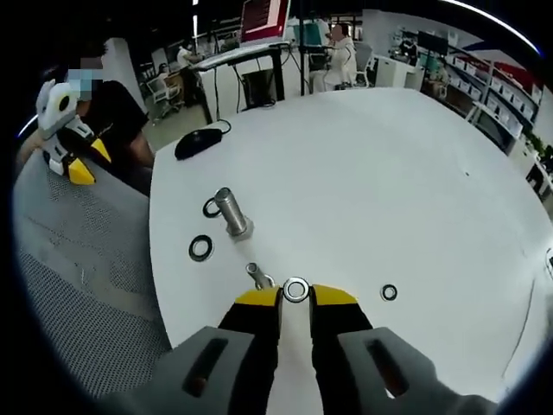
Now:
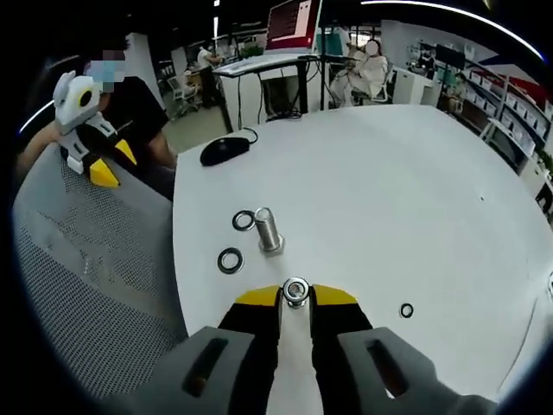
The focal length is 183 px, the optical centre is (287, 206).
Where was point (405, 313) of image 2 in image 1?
[388, 295]
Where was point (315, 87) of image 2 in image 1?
[294, 78]
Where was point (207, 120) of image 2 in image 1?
[189, 119]
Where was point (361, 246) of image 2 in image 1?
[335, 226]
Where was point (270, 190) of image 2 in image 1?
[241, 176]
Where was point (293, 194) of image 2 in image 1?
[263, 177]
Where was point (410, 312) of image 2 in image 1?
[394, 294]
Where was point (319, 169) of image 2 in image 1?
[290, 152]
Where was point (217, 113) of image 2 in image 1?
[198, 112]
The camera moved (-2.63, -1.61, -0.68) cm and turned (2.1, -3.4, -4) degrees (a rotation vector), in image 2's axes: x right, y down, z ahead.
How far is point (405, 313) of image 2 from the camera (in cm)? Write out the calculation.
Match in image 1: (388, 295)
Lens distortion: too large to triangulate
Estimated depth ≈ 15.1 cm
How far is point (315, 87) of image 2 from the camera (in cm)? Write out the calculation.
Match in image 1: (294, 78)
Lens distortion: too large to triangulate
Estimated depth ≈ 169.0 cm
